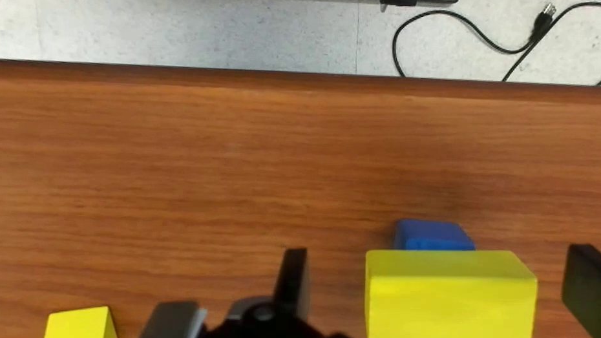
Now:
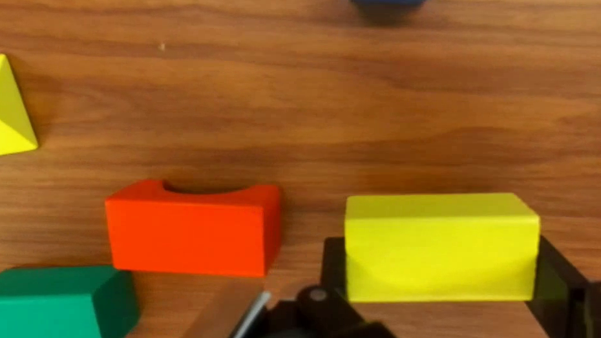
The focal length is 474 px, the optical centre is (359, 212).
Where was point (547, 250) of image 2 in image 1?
on the gripper
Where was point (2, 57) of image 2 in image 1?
[106, 310]
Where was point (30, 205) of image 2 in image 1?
out of view
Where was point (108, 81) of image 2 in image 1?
hidden
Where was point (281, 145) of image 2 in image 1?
out of view
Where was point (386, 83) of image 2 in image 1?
hidden
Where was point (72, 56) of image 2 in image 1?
hidden
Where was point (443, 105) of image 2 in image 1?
out of view
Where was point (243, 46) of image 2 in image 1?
hidden
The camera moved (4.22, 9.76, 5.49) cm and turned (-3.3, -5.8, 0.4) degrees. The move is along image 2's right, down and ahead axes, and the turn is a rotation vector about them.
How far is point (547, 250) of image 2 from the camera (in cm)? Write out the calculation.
Same point in image 1: it moves with the camera, so can't triangulate
Depth ≈ 15.0 cm
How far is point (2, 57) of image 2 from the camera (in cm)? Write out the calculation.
Same point in image 1: (106, 310)
Lens distortion: small
Without the rotation = (106, 310) rotated by (3.3, 5.8, -0.4) degrees = (167, 279)
Parallax in y = 279 − 57 = 222 px
Pixels from centre = 279 − 212 = 67 px
Depth = (focal length × move down − pixels from centre × move ahead) ÷ parallax = (474 × 9.76 − 67 × 5.49) ÷ 222 = (4626.24 − 367.83) ÷ 222 = 4258.41 ÷ 222 = 19.2 cm
